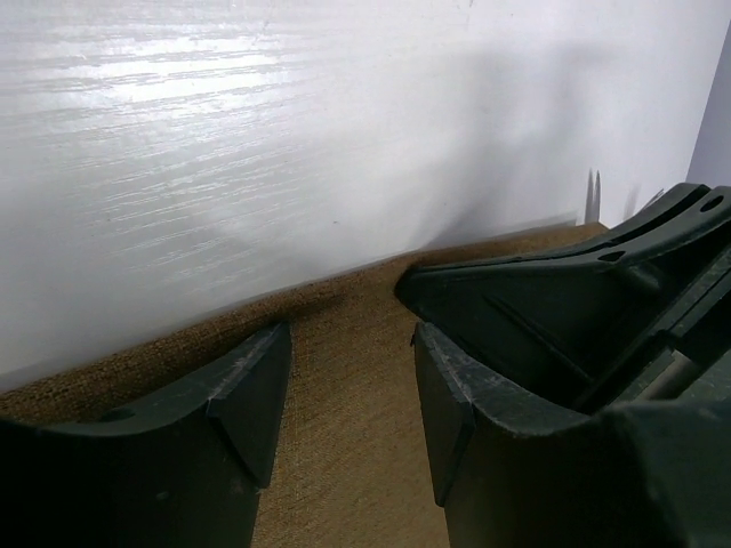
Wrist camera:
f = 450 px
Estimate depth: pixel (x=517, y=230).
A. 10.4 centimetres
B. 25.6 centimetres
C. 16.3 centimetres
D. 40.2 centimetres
B. 25.6 centimetres
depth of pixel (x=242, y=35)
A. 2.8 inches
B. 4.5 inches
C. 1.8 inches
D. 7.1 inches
B. 4.5 inches
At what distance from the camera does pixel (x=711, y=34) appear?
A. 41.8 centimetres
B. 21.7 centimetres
A. 41.8 centimetres
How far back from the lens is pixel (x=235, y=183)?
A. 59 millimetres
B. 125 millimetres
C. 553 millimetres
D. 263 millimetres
B. 125 millimetres
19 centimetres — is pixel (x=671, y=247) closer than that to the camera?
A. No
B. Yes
B. Yes
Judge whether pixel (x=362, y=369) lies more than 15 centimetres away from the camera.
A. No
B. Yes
B. Yes
